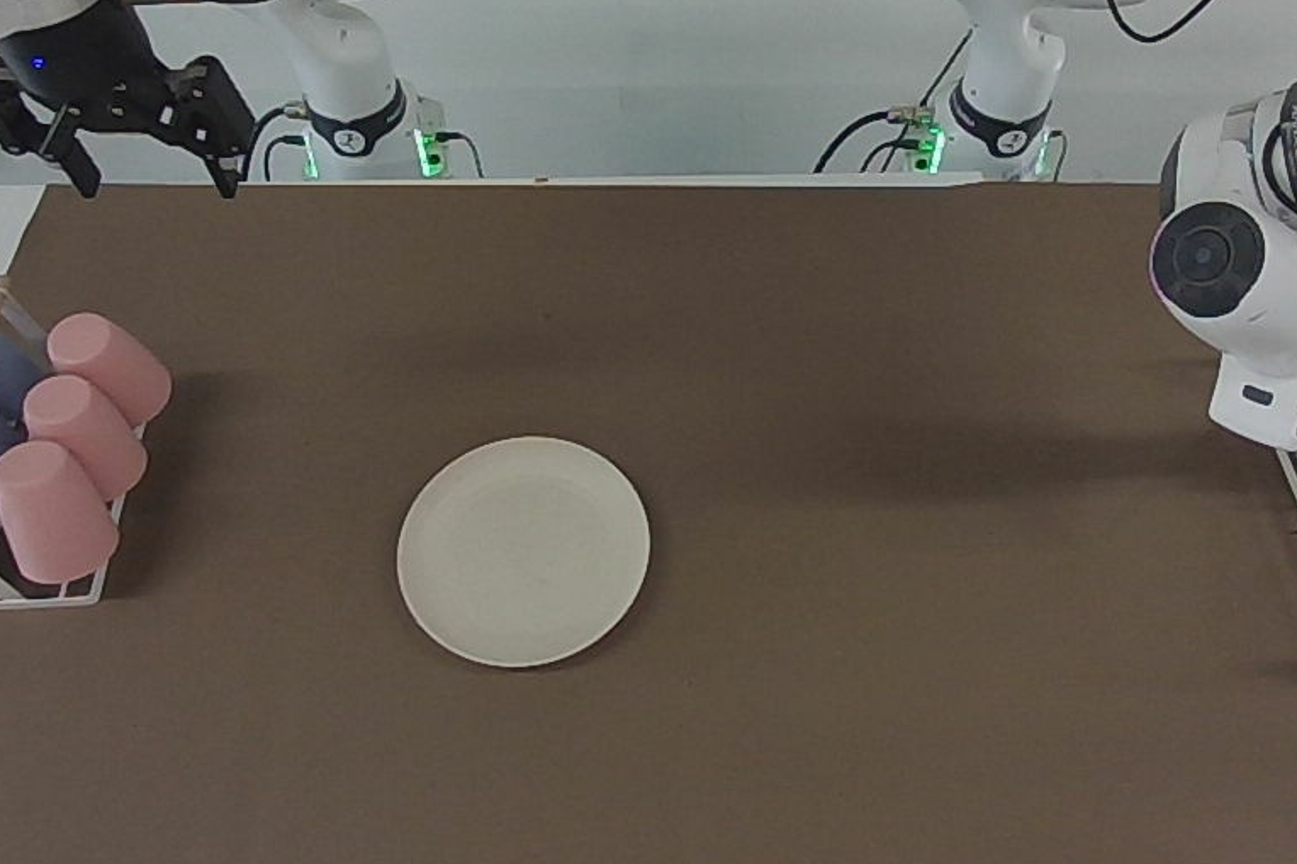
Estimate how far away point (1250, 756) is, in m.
0.87
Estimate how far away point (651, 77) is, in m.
1.89
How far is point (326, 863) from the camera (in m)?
0.81
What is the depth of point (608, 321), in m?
1.13
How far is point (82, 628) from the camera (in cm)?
91.3
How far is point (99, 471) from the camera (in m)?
0.89
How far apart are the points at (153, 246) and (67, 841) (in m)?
0.64
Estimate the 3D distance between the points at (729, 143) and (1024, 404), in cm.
110.4
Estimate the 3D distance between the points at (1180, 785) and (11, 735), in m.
0.96
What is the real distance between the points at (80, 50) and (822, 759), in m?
0.72
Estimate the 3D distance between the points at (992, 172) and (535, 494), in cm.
75.5
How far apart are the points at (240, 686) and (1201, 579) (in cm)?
86.0
